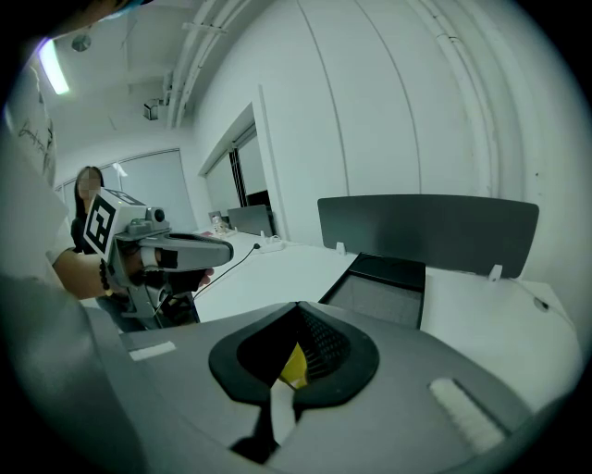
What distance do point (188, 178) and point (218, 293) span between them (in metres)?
2.71

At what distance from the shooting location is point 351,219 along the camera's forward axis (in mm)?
525

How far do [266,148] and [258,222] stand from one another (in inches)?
21.06

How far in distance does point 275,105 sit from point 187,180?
7.917 feet

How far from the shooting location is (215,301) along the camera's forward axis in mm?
442

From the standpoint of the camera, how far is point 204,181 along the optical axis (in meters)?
2.35

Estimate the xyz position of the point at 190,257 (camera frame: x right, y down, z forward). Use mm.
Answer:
(-115, 25, 126)

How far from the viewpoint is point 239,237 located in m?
1.22

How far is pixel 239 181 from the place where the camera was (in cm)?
153.4

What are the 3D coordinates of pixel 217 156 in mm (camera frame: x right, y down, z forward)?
(-1132, -1097, 1674)

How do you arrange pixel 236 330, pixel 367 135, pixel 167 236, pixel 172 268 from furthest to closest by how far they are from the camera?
pixel 367 135 > pixel 167 236 > pixel 172 268 > pixel 236 330

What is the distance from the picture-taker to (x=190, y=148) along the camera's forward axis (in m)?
2.02

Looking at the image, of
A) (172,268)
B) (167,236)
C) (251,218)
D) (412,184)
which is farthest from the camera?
(251,218)

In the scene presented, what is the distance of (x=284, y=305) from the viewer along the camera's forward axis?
0.328ft

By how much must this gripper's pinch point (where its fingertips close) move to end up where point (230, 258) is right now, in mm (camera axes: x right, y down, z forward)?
(-74, -23, 51)

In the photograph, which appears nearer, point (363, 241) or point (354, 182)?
point (363, 241)

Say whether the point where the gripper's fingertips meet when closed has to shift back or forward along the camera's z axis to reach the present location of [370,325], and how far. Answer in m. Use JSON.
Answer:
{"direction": "back", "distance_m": 0.043}

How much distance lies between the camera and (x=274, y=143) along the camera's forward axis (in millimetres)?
802

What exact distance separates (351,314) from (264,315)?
5.7 centimetres

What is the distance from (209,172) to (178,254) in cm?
270.3

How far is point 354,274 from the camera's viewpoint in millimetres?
364

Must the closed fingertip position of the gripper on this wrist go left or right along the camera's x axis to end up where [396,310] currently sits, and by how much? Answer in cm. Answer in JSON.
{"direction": "right", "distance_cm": 21.0}

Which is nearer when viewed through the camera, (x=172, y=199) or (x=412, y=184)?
(x=412, y=184)

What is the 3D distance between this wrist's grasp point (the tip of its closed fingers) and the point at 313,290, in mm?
357

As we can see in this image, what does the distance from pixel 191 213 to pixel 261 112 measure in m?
2.38

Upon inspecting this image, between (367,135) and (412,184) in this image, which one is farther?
(367,135)

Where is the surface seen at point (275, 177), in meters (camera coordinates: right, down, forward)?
(-0.148, -0.376, 0.877)
